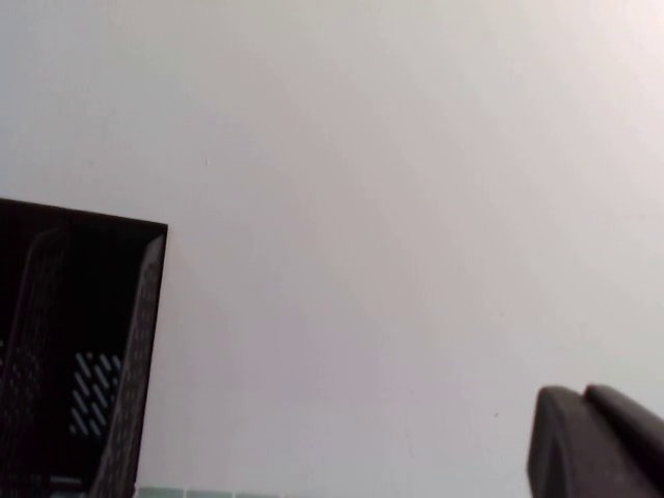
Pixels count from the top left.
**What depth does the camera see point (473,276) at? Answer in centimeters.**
57.1

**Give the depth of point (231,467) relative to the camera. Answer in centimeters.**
56.0

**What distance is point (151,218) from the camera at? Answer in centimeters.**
55.8

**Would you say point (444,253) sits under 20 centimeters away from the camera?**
No.

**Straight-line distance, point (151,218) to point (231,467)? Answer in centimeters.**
23.3

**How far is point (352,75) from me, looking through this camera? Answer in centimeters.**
56.7

